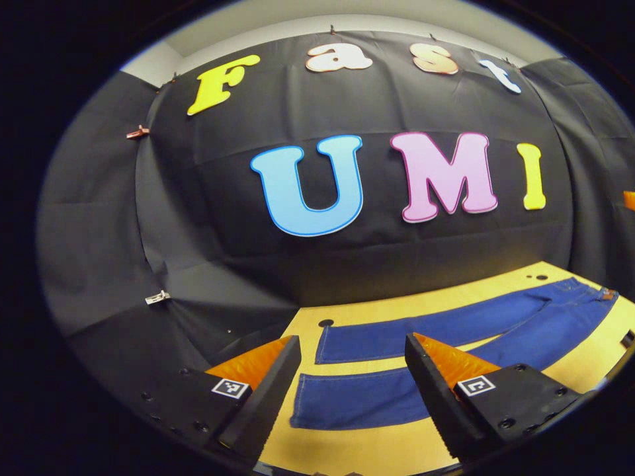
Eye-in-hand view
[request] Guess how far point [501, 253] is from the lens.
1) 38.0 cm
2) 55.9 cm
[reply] 2
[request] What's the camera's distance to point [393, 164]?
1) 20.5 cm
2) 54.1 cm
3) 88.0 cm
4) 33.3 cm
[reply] 2
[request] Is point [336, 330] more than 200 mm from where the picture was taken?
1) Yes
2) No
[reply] 1
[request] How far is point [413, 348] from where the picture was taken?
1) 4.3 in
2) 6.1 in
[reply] 1
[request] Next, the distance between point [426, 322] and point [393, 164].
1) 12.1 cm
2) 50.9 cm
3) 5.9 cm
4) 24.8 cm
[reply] 2
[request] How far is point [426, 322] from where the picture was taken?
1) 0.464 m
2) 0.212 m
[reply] 1
